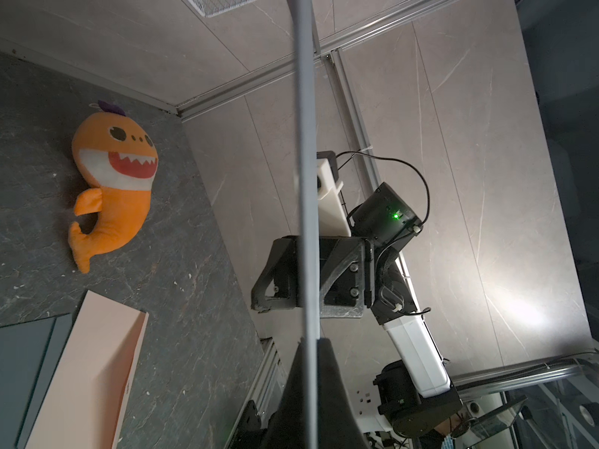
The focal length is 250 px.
<question>Can you tell how far the spot at (112, 208) is from the camera?</question>
<answer>402 millimeters</answer>
<question>From this vantage point, how far off is the spot at (16, 296)?</question>
<answer>308 millimeters</answer>
<question>Which lies at the greater depth: the spot at (20, 119) or the spot at (146, 385)?</question>
<answer>the spot at (146, 385)</answer>
<question>Estimate depth: the spot at (443, 15).</question>
<answer>628 millimeters</answer>
